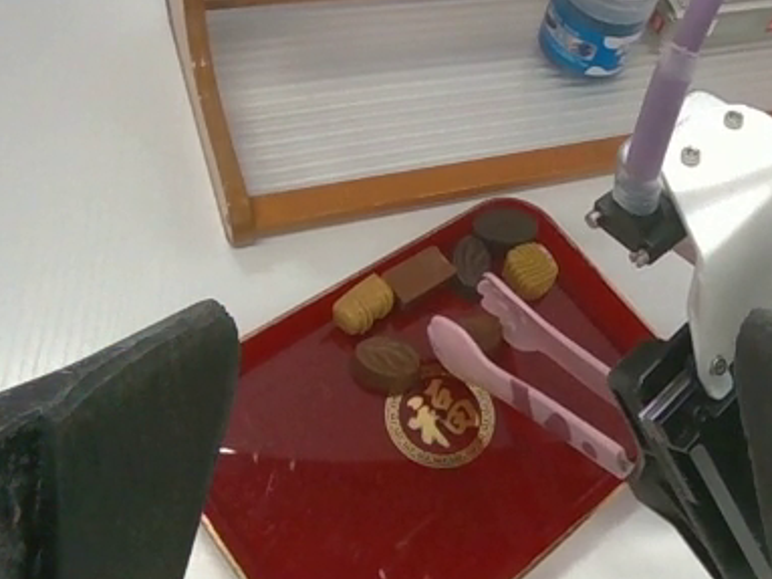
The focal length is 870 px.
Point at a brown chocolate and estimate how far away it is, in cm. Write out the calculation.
Location: (386, 360)
Opposite edges: (353, 366), (420, 366)
Size in the image = 420 − 353 = 67 px
Actual size ≈ 3.3 cm
Depth = focal length × actual size ÷ size in the image = 870 × 3.3 ÷ 67 = 42.9 cm
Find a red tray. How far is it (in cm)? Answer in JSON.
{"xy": [379, 541], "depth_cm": 39.6}
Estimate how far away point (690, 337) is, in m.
0.262
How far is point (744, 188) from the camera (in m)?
0.238
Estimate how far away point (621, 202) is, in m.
0.240
